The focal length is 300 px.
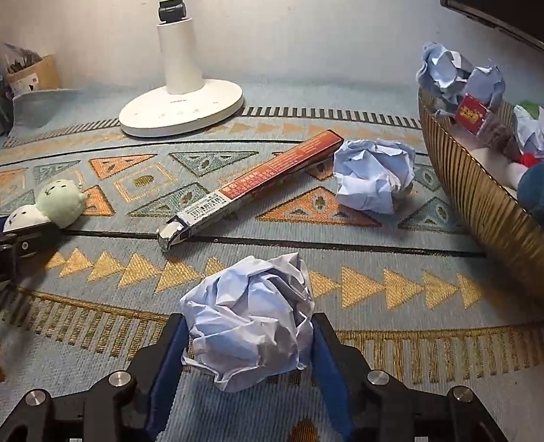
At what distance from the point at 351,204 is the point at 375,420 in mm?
152

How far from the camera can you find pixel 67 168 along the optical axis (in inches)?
10.69

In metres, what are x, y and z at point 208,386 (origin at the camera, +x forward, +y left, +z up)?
(0.122, 0.029, -0.078)

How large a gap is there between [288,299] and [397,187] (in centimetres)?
11.4

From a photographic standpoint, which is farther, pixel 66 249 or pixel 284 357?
pixel 66 249

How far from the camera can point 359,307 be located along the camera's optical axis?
0.505ft

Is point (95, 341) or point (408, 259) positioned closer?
point (95, 341)

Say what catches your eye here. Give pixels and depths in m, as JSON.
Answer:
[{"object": "small red package", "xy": [476, 115], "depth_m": 0.124}]

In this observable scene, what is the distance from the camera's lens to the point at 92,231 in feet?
0.652

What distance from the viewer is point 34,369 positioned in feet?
0.383

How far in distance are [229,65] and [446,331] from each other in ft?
1.394

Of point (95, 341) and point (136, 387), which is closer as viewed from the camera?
point (136, 387)

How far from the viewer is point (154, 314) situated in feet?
0.494

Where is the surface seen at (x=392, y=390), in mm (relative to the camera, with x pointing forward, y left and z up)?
(68, -35, -46)

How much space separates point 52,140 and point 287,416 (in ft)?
1.474

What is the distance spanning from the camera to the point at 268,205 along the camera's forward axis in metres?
0.214

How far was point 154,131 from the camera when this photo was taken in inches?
11.29

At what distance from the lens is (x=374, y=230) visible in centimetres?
19.6
